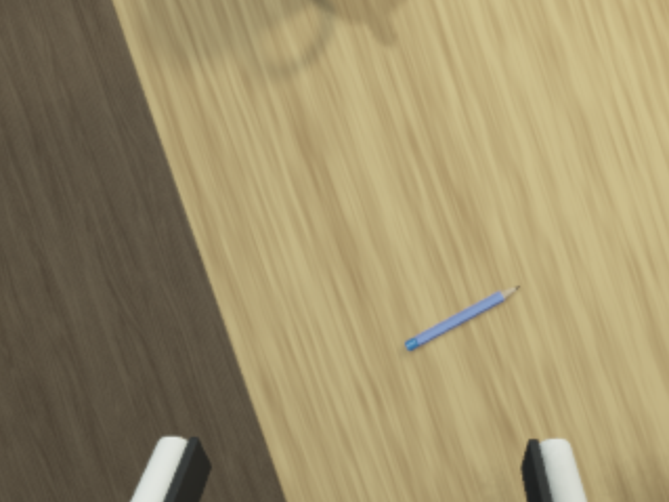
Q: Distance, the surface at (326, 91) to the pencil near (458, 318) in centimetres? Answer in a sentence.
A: Going straight from the surface at (326, 91) to the pencil near (458, 318) covers 20.9 cm.
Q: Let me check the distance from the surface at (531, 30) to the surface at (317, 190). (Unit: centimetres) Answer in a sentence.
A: The real-world distance between the surface at (531, 30) and the surface at (317, 190) is approximately 20.7 cm.
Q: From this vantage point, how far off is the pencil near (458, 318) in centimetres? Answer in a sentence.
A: By my estimate, the pencil near (458, 318) is 36.2 cm from the camera.
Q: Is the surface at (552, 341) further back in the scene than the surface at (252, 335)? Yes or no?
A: no
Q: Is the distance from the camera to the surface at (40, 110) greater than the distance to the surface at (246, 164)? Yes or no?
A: yes
